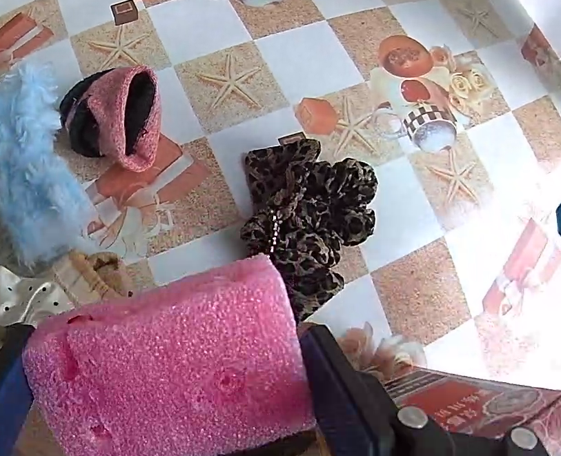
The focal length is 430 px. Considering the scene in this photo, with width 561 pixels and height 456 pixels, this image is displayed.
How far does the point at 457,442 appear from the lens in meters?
0.080

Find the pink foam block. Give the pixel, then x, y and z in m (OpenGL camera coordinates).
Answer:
[174,374], at (-0.024, -0.035, -0.094)

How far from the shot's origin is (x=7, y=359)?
0.273 feet

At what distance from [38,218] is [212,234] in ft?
0.350

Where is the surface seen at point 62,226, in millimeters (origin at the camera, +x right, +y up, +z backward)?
(-118, 1, -209)

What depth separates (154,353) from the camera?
0.093m

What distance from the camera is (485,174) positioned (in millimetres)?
308

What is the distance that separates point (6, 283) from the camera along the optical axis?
0.199m

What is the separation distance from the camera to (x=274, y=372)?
10.0 cm

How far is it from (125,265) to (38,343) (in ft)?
0.549

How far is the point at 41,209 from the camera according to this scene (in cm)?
21.0

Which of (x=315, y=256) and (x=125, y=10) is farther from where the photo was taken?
(x=125, y=10)

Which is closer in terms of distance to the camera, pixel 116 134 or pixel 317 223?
pixel 116 134

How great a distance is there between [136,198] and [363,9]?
0.244 m

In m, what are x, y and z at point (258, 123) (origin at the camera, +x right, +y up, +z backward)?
(-0.014, 0.071, -0.285)

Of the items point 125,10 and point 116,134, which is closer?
point 116,134

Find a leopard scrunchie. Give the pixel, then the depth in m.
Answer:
(312,208), 0.256 m

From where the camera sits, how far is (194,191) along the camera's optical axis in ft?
0.878

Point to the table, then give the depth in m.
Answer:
[319,70], 0.302 m

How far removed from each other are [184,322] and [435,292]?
22.9 cm
